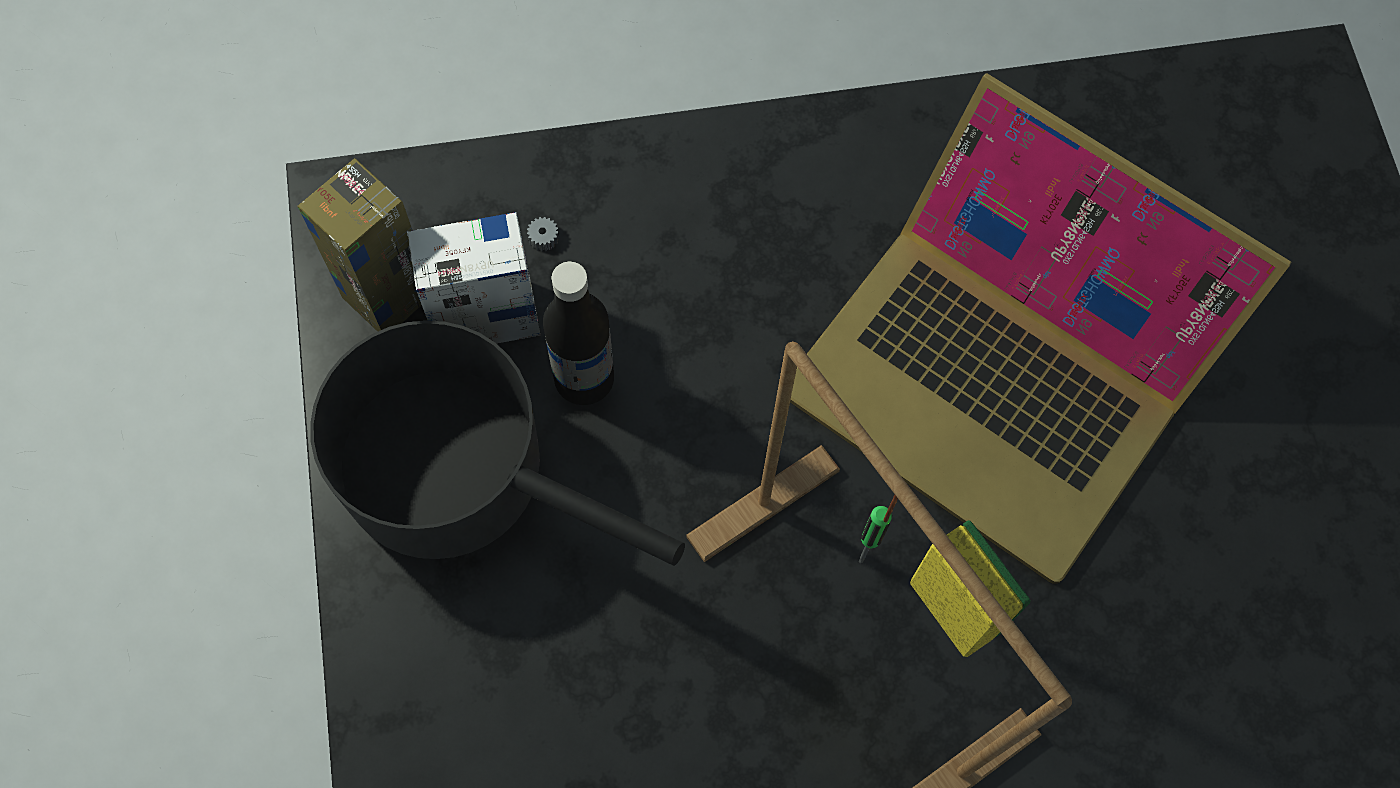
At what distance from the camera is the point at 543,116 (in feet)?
8.677

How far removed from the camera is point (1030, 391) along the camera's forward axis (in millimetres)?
1504

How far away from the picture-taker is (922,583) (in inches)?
45.19

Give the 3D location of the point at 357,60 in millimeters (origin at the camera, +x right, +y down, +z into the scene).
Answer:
(-603, -587, 2679)

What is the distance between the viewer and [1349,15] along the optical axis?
274.6 centimetres

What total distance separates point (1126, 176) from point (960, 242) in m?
0.190

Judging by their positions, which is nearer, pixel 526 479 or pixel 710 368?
pixel 526 479

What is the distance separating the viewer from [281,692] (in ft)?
7.490

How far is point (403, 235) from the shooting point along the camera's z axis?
1.405m

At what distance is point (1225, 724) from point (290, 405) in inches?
61.97

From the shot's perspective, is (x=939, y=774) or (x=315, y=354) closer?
(x=939, y=774)

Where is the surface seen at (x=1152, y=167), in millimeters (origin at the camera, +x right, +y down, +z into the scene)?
(479, -240, 1610)

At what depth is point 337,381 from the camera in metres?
1.409

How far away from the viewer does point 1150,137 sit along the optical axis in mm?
1623

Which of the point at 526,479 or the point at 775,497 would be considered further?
the point at 775,497

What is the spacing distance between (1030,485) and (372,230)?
26.13 inches

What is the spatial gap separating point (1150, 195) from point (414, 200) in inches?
28.92

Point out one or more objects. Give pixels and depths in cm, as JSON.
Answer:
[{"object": "bottle", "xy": [578, 338], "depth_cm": 136.3}, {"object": "box", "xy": [364, 244], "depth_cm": 136.0}]
